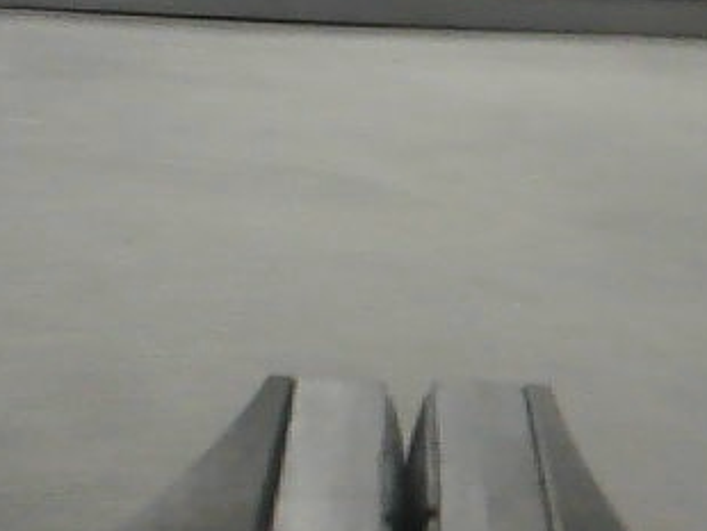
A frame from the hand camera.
Of the surface at (391, 352) and the surface at (256, 238), the more distant from the viewpoint is the surface at (256, 238).
Checking the surface at (434, 133) against the grey mat @ (26, 244), the one with less depth is the grey mat @ (26, 244).
The surface at (313, 149) has a depth from the camera of 68.1 cm.
In camera coordinates, the surface at (559, 117) has a depth of 80.8 cm.
The surface at (361, 475) sits 10.1 cm from the camera.
Measured from the camera, the surface at (10, 194) is 56.4 cm away.
A straight line from the surface at (361, 475) to the surface at (313, 149) would be 58.7 cm long.
